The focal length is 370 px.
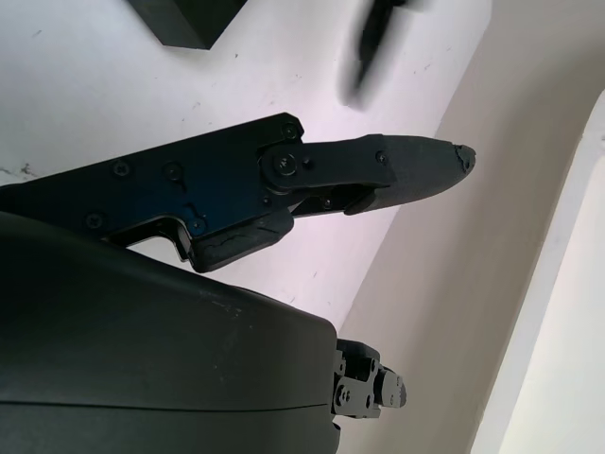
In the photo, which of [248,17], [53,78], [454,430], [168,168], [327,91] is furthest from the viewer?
[454,430]

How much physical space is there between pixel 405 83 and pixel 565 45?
35.1 centimetres

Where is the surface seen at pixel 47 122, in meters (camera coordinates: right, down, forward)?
(-0.136, -0.054, 0.190)

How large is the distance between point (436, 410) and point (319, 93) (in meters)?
0.449

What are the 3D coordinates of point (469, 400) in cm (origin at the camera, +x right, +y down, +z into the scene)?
(22.1, 24.1, 51.4)

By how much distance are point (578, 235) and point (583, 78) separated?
26.2 cm

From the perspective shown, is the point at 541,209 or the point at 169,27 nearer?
the point at 169,27

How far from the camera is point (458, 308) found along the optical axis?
0.541 m

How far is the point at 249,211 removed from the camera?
0.081 m

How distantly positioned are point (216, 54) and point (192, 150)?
0.212m

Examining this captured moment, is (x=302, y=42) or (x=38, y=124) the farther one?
(x=302, y=42)

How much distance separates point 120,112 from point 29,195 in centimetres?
17.5

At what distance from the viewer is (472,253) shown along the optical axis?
0.556 m

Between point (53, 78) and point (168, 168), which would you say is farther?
point (53, 78)

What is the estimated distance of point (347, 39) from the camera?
0.366 metres

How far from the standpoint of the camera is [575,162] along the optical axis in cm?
57.4

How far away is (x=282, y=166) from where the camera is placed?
0.083 meters

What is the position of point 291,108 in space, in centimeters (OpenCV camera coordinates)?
(-1.7, -10.7, 33.3)

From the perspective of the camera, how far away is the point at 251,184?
3.24 inches

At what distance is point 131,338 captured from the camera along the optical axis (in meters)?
0.058

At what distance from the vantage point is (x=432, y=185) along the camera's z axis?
101 mm

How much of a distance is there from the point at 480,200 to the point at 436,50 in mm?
230

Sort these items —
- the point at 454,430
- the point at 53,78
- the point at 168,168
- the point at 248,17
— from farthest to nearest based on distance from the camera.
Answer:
the point at 454,430 → the point at 248,17 → the point at 53,78 → the point at 168,168
